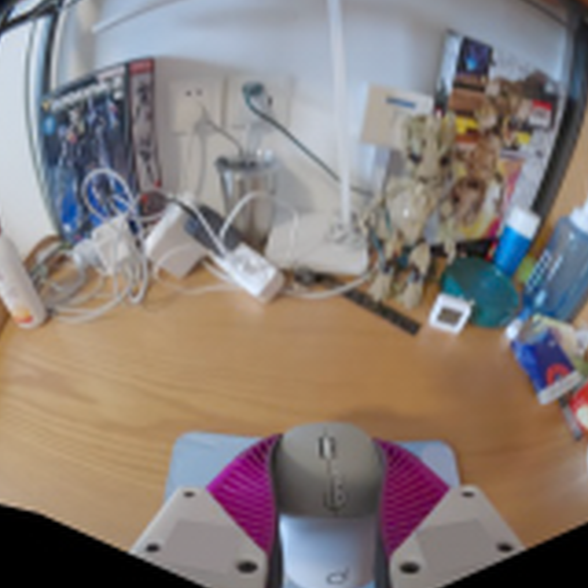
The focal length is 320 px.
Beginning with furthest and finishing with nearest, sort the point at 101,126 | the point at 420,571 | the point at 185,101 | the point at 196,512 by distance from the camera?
1. the point at 185,101
2. the point at 101,126
3. the point at 196,512
4. the point at 420,571

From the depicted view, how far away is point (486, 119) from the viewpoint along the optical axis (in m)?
0.321

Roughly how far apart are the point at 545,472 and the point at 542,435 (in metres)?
0.048

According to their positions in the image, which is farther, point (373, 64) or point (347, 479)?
point (373, 64)

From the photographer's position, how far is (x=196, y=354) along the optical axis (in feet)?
1.105

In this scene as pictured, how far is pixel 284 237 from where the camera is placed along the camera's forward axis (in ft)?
1.518

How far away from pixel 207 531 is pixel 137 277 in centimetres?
39.7

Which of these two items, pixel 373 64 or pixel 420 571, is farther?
pixel 373 64

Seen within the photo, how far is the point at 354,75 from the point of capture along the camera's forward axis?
0.368m

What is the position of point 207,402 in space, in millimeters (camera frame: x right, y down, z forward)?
(-86, 104, 295)

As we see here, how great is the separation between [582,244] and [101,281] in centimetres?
68.8

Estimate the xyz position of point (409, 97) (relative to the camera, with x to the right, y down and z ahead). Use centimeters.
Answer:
(14.3, -26.1, 34.2)

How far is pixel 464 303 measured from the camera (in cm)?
35.1

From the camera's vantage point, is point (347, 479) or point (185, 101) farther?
point (185, 101)

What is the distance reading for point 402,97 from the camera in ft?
1.127

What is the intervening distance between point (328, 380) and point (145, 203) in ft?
1.261

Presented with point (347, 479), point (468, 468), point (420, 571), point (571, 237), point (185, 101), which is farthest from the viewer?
point (185, 101)

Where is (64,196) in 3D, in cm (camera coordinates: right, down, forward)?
(-39.2, -17.0, 41.5)

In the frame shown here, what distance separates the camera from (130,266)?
1.305ft

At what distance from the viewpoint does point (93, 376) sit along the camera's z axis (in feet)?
0.997

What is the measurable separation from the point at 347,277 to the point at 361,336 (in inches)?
3.84

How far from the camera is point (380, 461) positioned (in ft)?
0.397

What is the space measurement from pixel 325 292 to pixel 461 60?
1.189 feet
